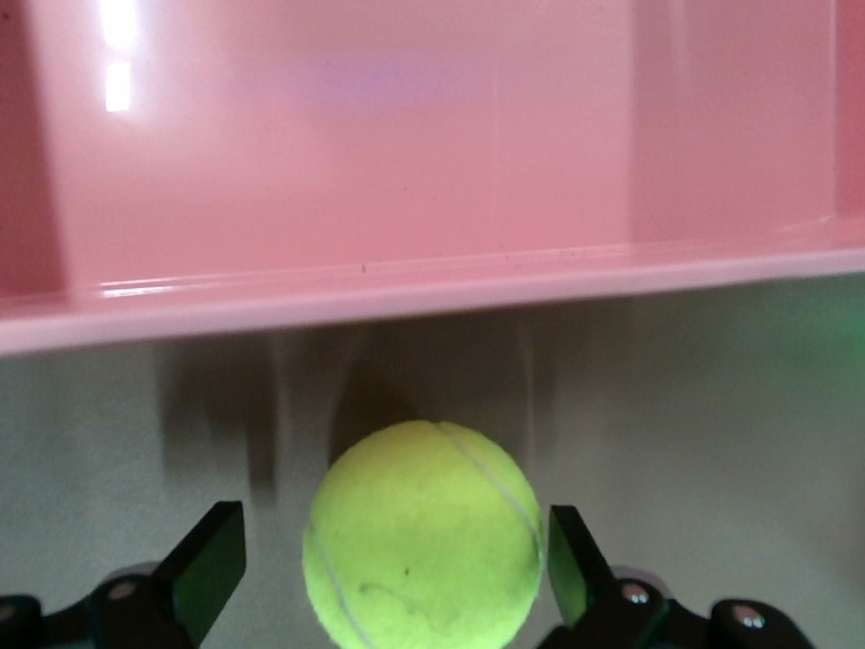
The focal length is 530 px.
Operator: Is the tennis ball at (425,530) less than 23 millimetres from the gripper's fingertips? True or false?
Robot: False
